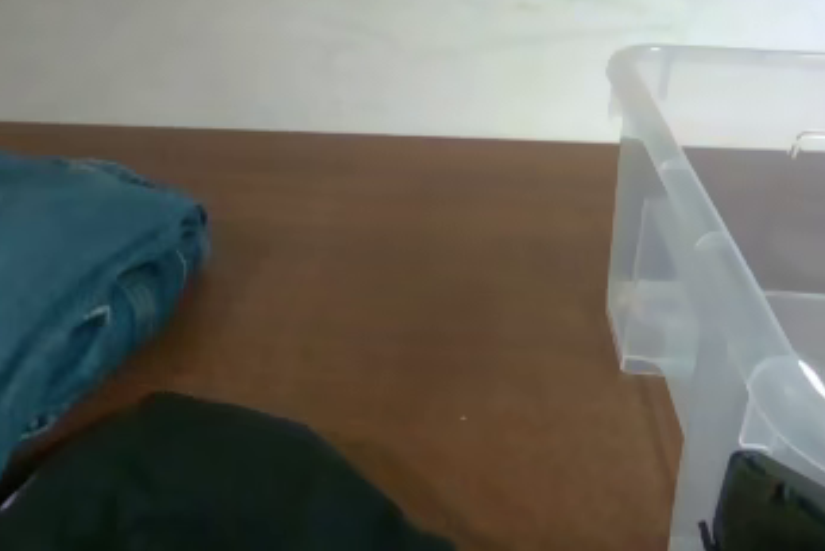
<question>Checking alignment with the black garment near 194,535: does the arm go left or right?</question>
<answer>left</answer>
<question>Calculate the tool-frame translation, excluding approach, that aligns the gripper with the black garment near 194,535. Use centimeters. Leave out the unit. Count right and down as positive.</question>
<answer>(-4.9, 12.7)</answer>
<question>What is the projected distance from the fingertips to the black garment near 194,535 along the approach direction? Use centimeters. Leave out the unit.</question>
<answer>10.8</answer>
